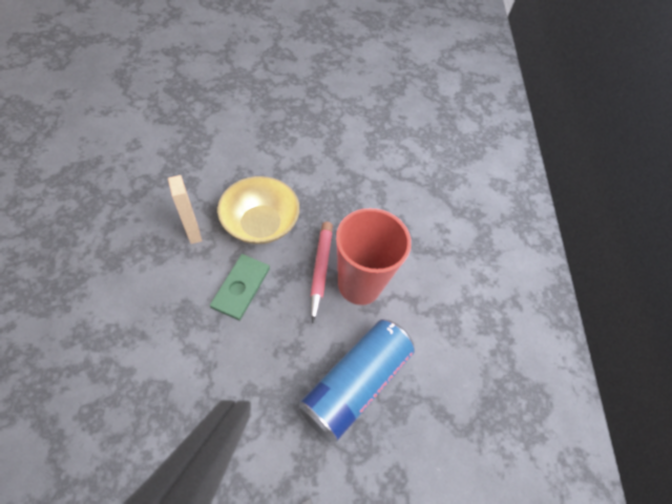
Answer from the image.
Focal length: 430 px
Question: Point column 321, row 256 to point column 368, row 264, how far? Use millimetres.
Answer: 59

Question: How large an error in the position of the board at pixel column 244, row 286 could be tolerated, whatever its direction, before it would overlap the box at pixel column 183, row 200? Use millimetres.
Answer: 58

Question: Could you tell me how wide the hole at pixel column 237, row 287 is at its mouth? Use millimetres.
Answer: 20

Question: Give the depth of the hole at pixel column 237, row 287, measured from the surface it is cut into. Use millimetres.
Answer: 7

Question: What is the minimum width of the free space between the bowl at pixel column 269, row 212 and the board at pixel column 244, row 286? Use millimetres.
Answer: 16

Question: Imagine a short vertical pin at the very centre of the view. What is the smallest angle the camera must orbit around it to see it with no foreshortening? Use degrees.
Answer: 59

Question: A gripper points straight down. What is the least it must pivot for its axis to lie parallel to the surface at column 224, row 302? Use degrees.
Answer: 90

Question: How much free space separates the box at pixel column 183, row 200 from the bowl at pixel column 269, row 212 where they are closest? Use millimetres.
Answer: 28

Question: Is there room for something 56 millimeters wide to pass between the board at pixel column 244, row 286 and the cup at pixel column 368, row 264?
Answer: Yes.

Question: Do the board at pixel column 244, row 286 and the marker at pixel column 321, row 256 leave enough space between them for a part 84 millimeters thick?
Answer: No.

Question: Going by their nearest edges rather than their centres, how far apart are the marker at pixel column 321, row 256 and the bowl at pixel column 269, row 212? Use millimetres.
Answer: 37

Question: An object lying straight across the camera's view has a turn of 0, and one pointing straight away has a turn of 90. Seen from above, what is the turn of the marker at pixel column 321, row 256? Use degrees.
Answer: 83

